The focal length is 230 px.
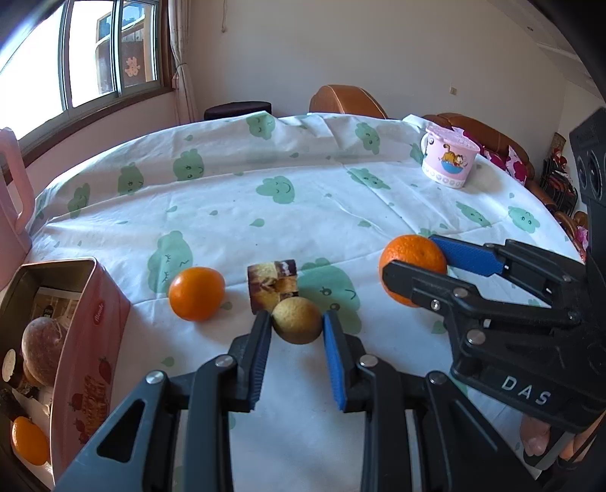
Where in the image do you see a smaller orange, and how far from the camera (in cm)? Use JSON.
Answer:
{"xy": [196, 293], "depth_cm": 12.9}

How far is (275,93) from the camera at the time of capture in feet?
6.13

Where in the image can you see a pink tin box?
(88, 325)

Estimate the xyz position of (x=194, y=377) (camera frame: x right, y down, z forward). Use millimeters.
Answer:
(-35, 41, 67)

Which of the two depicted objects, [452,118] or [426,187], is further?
[452,118]

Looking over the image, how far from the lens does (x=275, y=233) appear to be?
8.06 inches

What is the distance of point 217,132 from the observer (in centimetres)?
28.6

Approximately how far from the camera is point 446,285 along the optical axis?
8.8 centimetres

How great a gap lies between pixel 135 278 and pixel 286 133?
10.75 inches

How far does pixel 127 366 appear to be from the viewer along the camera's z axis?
4.35 inches

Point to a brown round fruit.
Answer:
(43, 346)

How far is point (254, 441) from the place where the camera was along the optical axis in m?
0.09

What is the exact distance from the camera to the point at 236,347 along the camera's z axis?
0.296 feet

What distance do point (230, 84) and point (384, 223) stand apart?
2.40 metres

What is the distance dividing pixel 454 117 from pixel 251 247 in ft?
9.02

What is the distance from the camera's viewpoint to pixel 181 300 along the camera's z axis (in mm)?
126

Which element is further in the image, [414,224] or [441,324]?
[414,224]

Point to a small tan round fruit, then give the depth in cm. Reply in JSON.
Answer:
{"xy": [296, 320], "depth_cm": 11.2}

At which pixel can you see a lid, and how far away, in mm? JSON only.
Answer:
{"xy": [452, 136], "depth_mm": 284}

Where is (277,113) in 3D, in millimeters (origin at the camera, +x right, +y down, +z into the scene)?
(-194, -1487, 2022)

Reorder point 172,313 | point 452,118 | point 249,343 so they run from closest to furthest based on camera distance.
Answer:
point 249,343
point 172,313
point 452,118

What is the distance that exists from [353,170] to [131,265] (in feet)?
0.99
